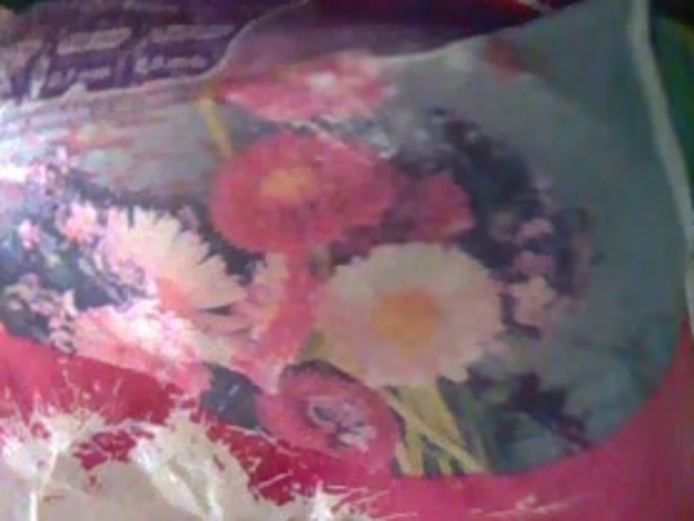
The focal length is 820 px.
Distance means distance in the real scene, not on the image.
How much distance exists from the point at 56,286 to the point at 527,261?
0.147 ft

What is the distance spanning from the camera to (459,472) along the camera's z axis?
0.247ft

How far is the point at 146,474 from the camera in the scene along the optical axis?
0.086 metres

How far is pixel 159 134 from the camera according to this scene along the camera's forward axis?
0.249 feet

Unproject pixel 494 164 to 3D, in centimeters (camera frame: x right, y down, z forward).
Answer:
(1.3, -0.8, 7.0)

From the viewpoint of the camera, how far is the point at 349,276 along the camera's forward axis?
0.074 m

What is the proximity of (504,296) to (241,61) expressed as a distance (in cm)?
3.1

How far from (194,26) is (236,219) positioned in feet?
0.064

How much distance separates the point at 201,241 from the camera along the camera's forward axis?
0.075 metres

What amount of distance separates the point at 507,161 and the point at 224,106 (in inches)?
0.98

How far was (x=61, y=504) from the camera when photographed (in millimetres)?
91

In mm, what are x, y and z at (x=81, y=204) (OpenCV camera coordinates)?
(-24, -5, 79)

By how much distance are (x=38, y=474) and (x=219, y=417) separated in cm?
2.3

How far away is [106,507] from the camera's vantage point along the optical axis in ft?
0.294

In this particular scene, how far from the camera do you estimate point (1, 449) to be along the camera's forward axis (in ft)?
0.302

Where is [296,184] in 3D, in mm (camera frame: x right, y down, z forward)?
(-4, -6, 72)

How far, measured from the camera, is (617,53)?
0.073 meters
